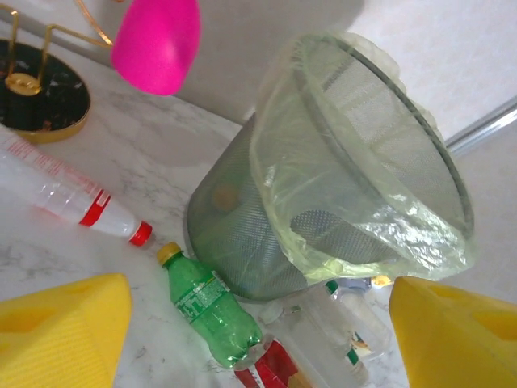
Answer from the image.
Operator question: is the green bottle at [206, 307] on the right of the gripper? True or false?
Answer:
false
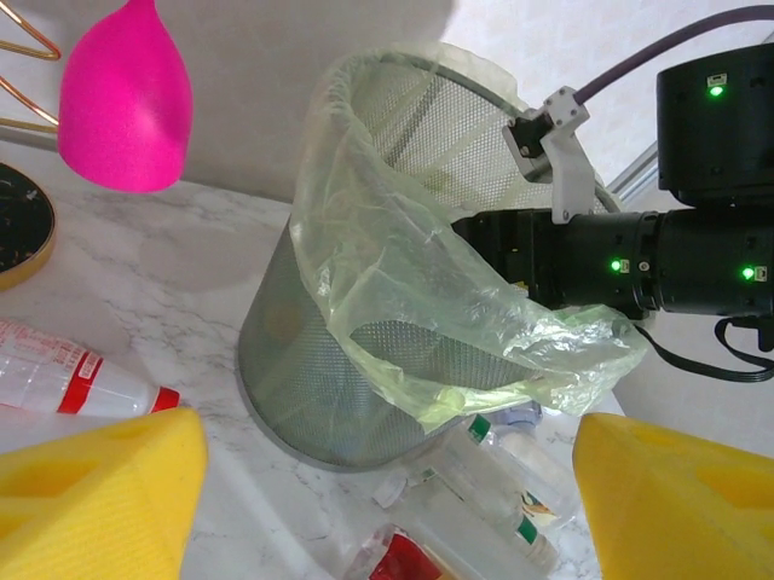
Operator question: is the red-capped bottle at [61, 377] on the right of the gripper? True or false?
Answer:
false
